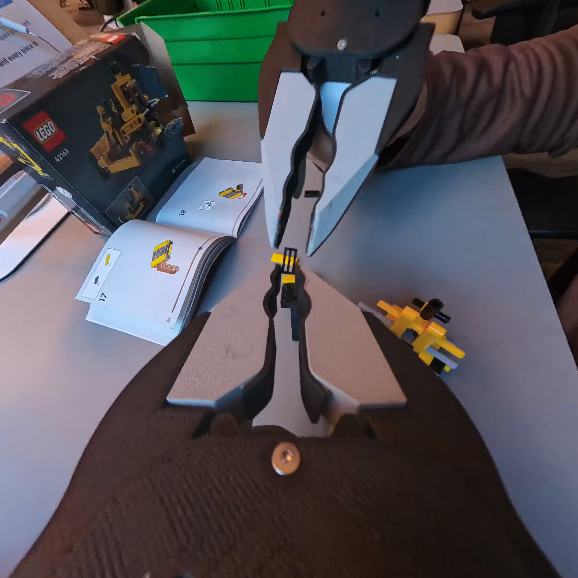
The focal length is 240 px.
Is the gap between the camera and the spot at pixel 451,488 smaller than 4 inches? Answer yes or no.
yes

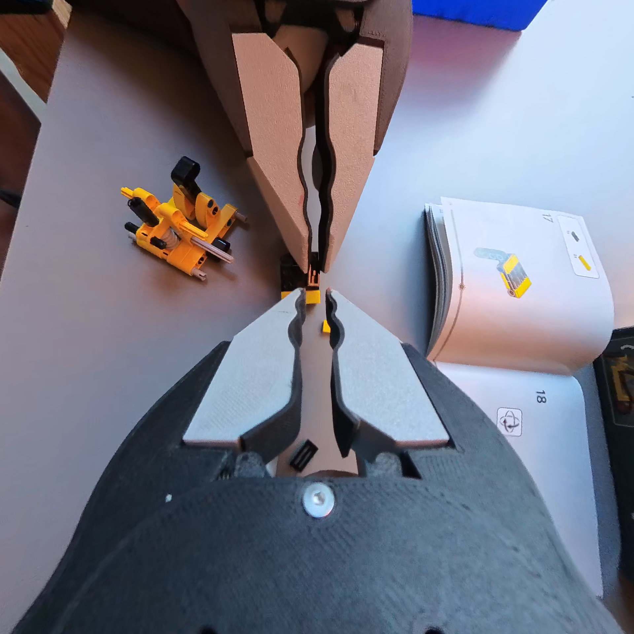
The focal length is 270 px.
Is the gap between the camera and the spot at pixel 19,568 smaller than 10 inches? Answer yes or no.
yes

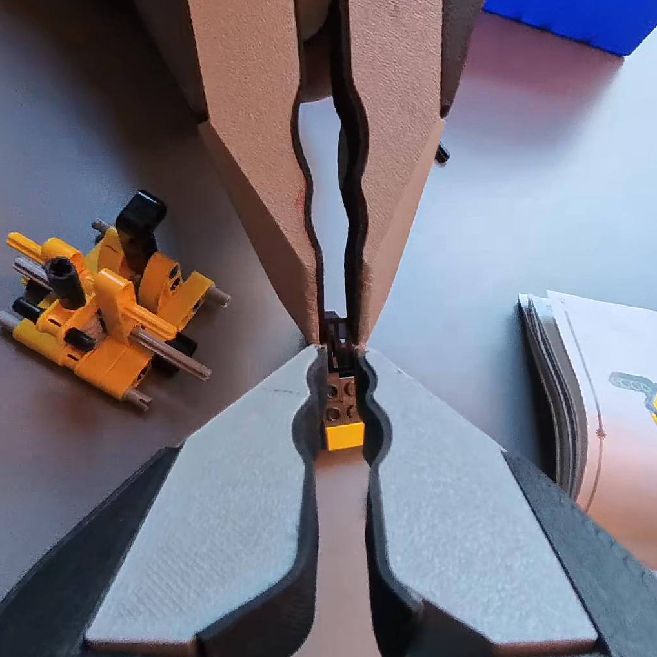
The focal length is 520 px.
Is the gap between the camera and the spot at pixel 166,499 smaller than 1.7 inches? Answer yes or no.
no

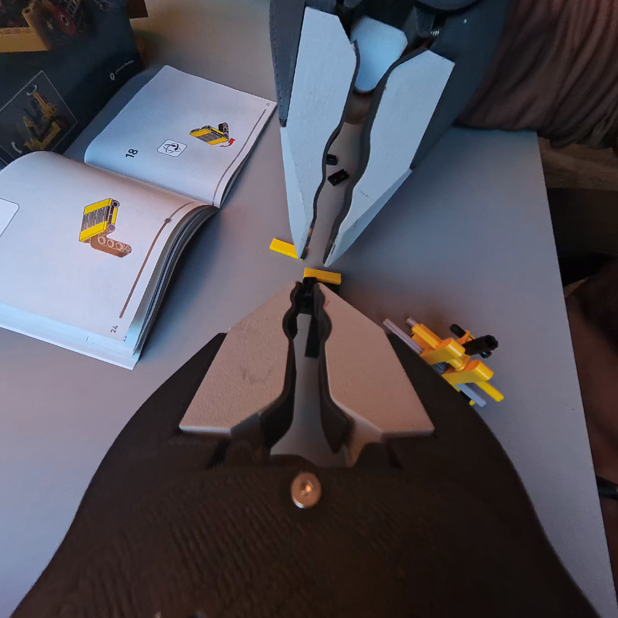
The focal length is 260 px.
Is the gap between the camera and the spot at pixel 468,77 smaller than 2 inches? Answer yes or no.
no

